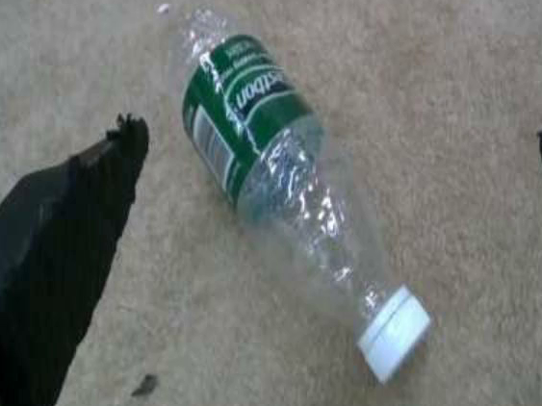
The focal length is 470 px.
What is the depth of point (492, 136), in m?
0.298
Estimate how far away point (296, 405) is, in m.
0.223
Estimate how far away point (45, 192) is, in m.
0.086
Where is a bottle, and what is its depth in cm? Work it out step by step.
Position in the image: (264, 145)
Endpoints: (241, 223), (347, 160)
Size in the image = √((347 − 241)² + (223 − 160)²) = 123 px
Physical size ≈ 5.9 cm
Depth = focal length × physical size / size in the image = 470 × 5.9 / 123 = 22.5 cm
